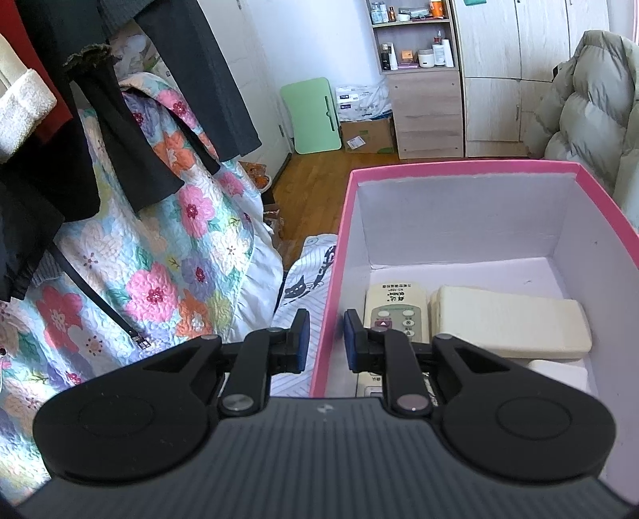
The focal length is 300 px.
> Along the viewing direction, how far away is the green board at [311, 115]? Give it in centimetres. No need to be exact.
I'd estimate 210 centimetres.
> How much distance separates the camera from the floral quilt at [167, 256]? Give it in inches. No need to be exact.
Its depth is about 30 inches.
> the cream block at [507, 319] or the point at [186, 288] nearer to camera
That's the cream block at [507, 319].
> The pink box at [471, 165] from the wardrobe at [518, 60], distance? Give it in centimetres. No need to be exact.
Straight line: 174 centimetres.
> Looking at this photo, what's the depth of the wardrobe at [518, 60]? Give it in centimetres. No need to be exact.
Somewhere near 118 centimetres.
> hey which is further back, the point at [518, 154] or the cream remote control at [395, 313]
The point at [518, 154] is the more distant one.
